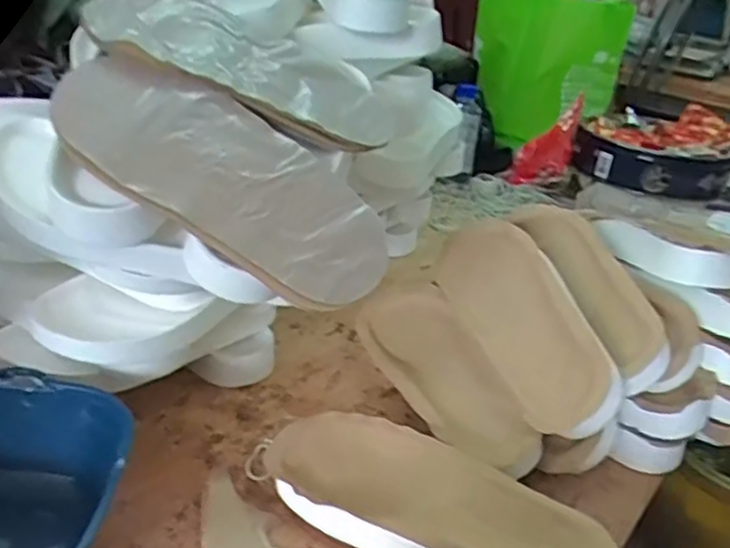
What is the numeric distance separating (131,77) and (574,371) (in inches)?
15.62

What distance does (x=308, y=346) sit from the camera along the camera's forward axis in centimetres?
68.8

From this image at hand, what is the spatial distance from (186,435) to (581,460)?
34.1 cm

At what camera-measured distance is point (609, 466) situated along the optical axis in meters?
0.577

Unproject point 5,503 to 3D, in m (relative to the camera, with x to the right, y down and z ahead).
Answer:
(-0.245, 0.157, 0.464)

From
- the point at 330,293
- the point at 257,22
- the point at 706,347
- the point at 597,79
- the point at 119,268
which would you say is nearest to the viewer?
the point at 330,293

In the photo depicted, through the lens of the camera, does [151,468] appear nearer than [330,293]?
No

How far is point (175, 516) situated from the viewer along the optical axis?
47.7 centimetres

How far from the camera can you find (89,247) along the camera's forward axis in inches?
17.69

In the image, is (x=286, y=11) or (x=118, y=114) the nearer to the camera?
(x=118, y=114)

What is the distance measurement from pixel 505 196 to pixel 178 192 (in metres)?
0.795

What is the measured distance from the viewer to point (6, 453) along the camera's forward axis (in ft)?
1.568

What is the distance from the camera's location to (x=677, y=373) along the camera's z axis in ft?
1.828

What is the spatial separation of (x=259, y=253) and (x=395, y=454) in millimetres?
196

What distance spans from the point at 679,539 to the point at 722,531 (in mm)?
82

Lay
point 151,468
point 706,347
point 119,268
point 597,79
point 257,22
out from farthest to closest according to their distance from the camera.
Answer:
point 597,79, point 257,22, point 706,347, point 151,468, point 119,268

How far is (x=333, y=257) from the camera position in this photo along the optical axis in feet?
1.408

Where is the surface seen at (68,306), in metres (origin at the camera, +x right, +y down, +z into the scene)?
(-0.223, 0.024, 0.511)

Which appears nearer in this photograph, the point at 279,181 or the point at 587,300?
the point at 279,181

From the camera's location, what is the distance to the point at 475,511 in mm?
474

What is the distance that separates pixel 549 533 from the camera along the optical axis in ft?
1.482

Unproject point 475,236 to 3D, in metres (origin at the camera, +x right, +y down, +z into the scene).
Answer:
(0.104, -0.036, 0.644)

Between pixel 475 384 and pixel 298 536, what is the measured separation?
0.679 ft
